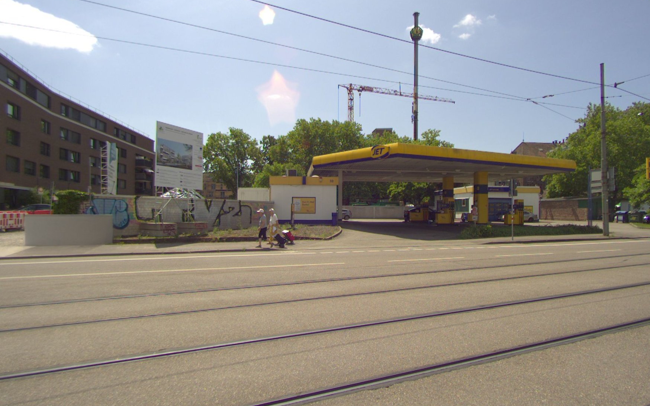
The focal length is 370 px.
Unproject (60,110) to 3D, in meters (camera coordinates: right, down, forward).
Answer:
(-38.58, -12.88, 52.60)

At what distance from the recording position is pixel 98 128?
206ft

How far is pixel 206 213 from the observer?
70.8 ft

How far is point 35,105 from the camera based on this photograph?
46186 millimetres

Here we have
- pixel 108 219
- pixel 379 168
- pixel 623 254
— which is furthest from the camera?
pixel 379 168

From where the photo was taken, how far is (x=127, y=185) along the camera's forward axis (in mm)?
73599

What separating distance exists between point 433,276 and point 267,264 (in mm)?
4028

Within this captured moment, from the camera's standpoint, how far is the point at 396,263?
993 centimetres

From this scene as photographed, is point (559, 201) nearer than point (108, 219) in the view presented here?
No

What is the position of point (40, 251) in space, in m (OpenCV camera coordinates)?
(-9.60, 1.57, 12.18)

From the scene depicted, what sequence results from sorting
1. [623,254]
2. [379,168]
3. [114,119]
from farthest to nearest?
[114,119], [379,168], [623,254]

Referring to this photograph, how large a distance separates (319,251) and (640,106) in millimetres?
71698

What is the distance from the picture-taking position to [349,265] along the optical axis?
30.7 ft

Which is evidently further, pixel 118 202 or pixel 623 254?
pixel 118 202

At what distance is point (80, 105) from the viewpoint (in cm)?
5750

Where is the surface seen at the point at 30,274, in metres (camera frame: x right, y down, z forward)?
(-6.34, 1.48, 7.76)

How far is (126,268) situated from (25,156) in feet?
158

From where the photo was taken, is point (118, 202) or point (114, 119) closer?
point (118, 202)

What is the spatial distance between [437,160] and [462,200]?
82.7 ft

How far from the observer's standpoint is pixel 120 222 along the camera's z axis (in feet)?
56.0

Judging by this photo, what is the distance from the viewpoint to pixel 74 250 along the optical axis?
12.5 metres

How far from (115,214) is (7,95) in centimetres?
3662

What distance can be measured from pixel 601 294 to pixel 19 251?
16.2 metres
